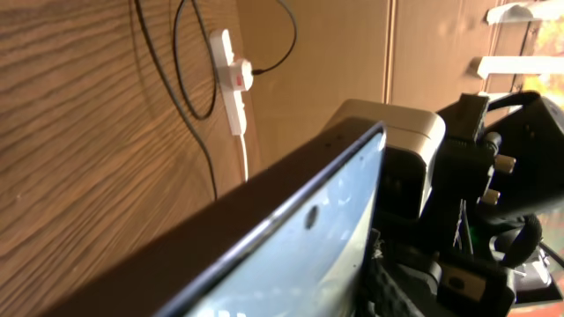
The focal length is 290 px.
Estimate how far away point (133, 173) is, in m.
0.237
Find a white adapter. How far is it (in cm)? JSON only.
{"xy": [233, 70], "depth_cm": 52.1}
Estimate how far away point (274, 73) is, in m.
0.903
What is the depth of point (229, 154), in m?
0.573
